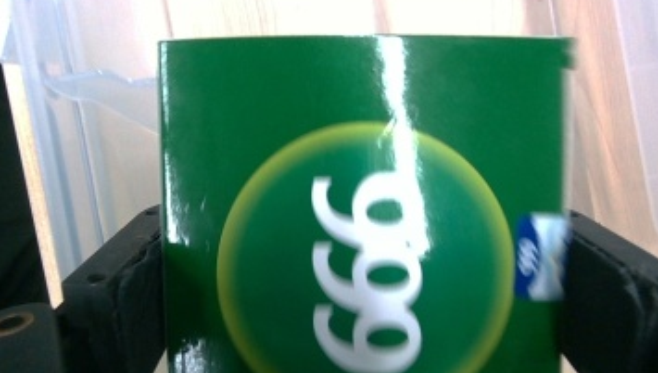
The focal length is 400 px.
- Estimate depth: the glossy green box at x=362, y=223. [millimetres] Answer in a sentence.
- The glossy green box at x=362, y=223 is at a depth of 69 mm.
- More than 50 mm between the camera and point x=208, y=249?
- yep
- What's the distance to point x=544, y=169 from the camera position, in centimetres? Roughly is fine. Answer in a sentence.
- From the viewpoint of this photo, point x=544, y=169 is 7 cm away.
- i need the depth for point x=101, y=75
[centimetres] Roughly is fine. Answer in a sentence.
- In this image, the depth of point x=101, y=75 is roughly 17 cm.
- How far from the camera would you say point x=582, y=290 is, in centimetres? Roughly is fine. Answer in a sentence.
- Point x=582, y=290 is at a depth of 7 cm.
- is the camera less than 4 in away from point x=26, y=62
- nope
